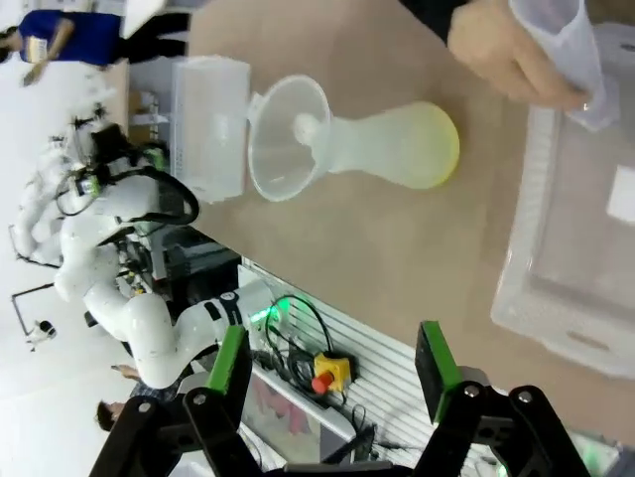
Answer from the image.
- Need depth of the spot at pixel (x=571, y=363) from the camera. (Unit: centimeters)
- 32.4 cm.
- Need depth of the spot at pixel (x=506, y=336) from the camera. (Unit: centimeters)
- 38.3 cm.
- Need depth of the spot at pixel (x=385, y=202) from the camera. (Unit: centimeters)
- 47.6 cm.
